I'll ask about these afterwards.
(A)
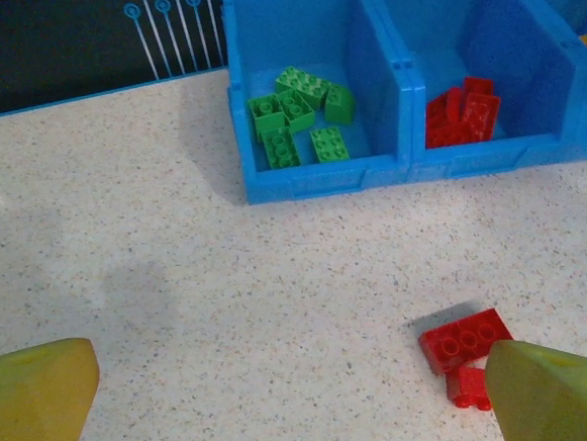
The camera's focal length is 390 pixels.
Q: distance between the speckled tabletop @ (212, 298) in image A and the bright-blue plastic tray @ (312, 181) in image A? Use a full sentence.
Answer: The direct distance between the speckled tabletop @ (212, 298) in image A and the bright-blue plastic tray @ (312, 181) in image A works out to 14.1 cm.
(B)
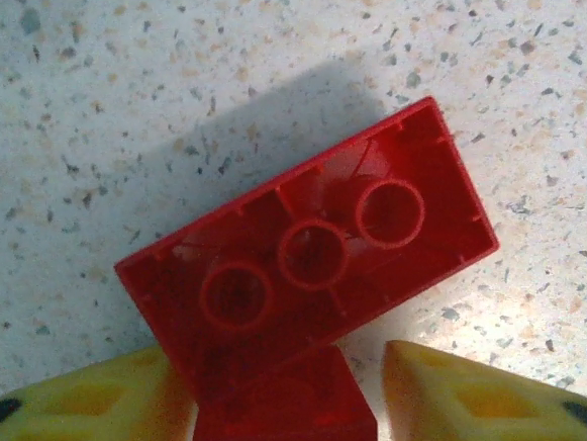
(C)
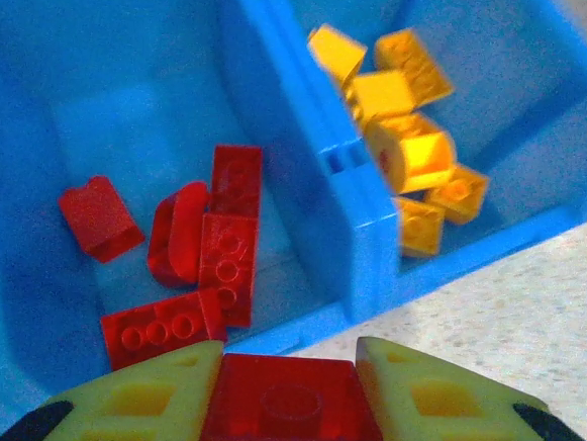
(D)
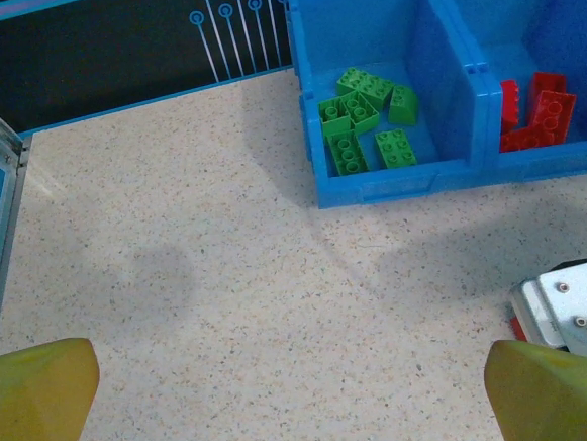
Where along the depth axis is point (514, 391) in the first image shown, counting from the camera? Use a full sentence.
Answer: The image puts point (514, 391) in the first image shown at a depth of 8.3 cm.
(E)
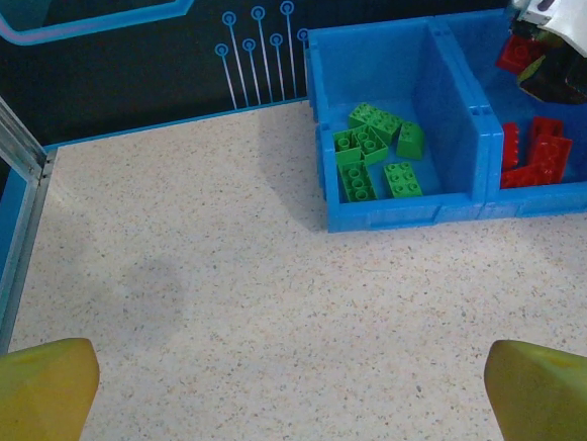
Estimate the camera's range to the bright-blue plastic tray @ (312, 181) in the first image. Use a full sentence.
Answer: Measured from the camera, the bright-blue plastic tray @ (312, 181) in the first image is 36.4 cm away.
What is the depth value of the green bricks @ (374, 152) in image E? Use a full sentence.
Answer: Seen from the camera, the green bricks @ (374, 152) in image E lies at a depth of 46.8 cm.
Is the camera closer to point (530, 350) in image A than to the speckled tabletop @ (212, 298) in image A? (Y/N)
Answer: Y
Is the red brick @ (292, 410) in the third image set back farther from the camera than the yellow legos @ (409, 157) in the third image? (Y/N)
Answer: N
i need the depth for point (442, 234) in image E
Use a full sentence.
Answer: In camera coordinates, point (442, 234) in image E has a depth of 43.0 cm.
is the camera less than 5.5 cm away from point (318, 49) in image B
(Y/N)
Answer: N
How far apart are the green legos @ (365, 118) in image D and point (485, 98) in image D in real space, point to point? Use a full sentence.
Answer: From the green legos @ (365, 118) in image D to point (485, 98) in image D it is 14.9 cm.
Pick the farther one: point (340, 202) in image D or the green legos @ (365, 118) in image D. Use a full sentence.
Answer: Of point (340, 202) in image D and the green legos @ (365, 118) in image D, the one with the larger depth is the green legos @ (365, 118) in image D.
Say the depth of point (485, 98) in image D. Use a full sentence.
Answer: The camera's distance to point (485, 98) in image D comes out to 32.6 cm.
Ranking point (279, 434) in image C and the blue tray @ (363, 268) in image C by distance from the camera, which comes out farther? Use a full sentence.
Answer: Between point (279, 434) in image C and the blue tray @ (363, 268) in image C, the more distant from the lens is the blue tray @ (363, 268) in image C.
